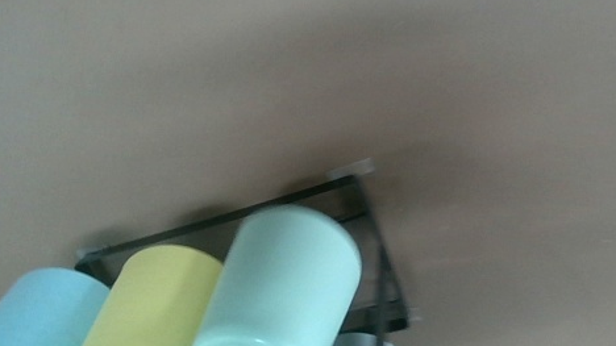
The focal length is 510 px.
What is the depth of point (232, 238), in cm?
38.1
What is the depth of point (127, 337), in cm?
23.9
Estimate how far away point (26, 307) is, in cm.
27.6
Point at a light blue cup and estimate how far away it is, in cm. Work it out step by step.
Location: (288, 282)
Edges: (217, 286), (335, 335)
Apparent size = sqrt((335 - 217)^2 + (335 - 286)^2) = 128 px
Actual size: about 6.1 cm
Depth = focal length * actual size / apparent size = 510 * 6.1 / 128 = 24.3 cm
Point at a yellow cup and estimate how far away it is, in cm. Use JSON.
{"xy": [154, 308], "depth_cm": 25.0}
